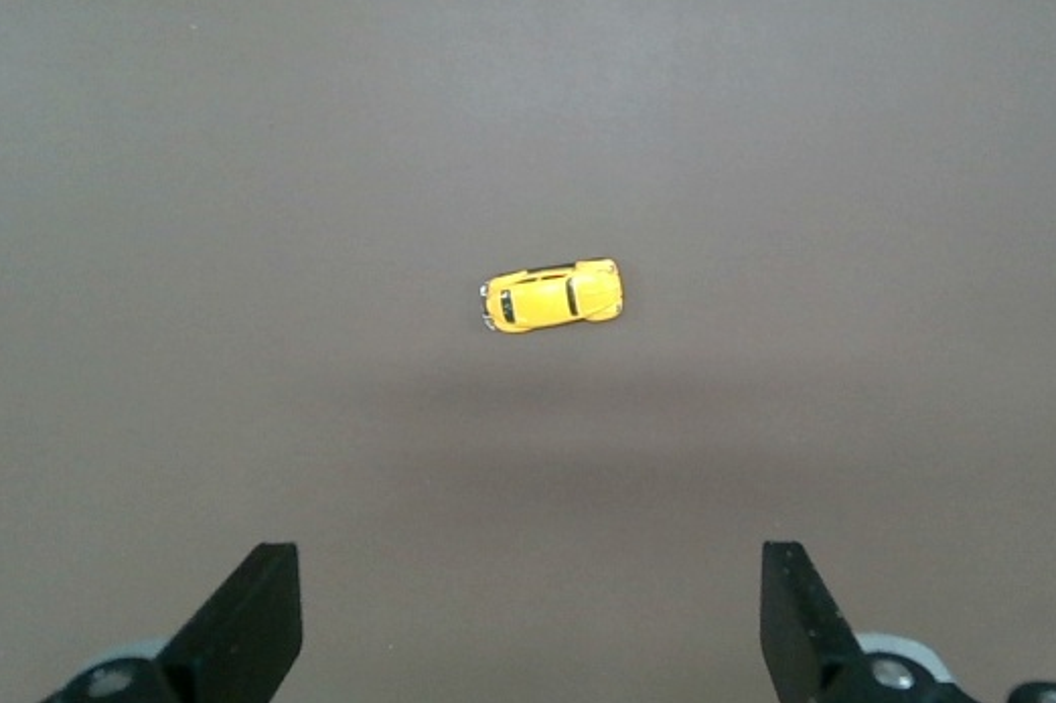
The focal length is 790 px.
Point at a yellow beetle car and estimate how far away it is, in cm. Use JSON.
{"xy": [538, 298], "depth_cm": 59.6}
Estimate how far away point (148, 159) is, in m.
0.625
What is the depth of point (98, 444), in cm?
65.2
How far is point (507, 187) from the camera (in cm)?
62.0
